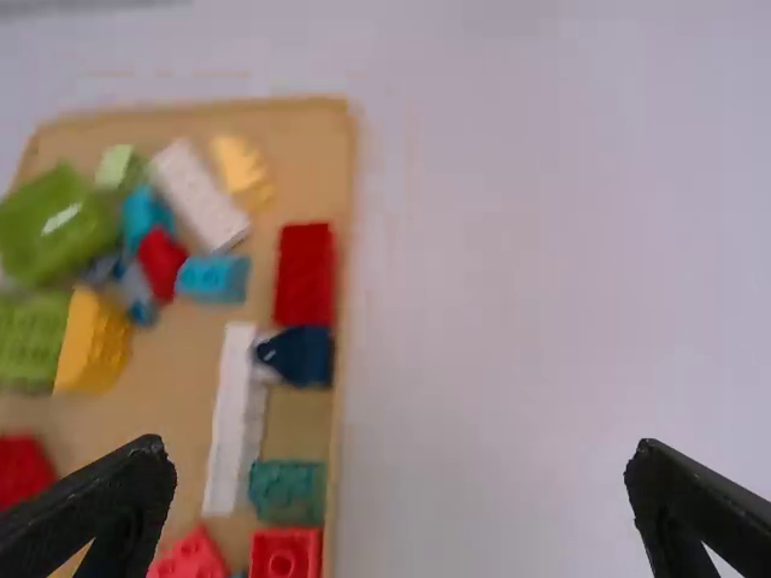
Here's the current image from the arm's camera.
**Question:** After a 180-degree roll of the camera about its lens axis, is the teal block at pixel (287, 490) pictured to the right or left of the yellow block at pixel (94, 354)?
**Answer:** Left.

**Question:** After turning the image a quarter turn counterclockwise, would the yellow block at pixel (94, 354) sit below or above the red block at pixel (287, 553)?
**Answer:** Below.

